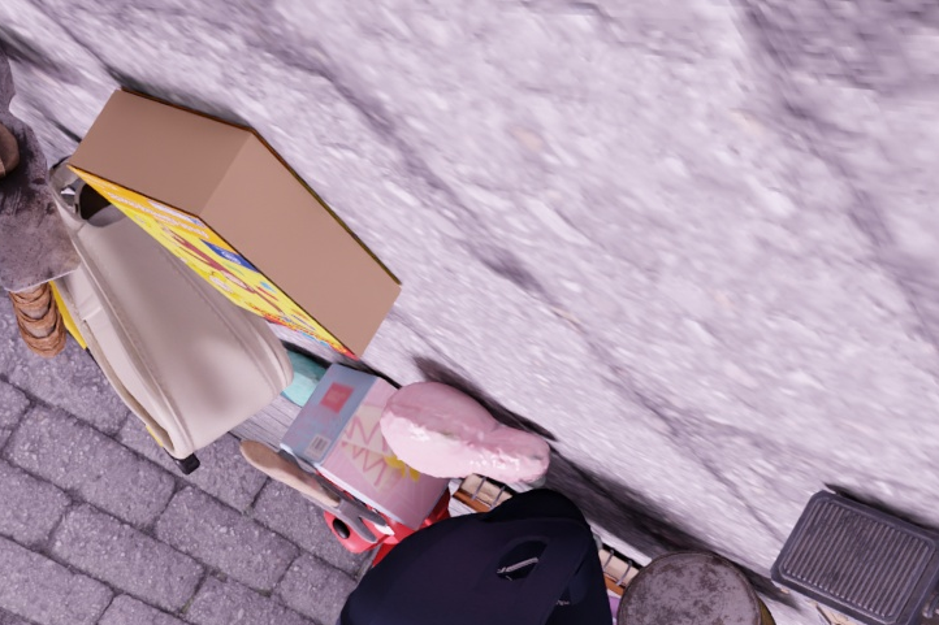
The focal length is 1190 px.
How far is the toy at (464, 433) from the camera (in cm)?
72.4
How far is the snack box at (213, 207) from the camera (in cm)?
52.6
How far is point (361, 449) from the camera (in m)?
0.84
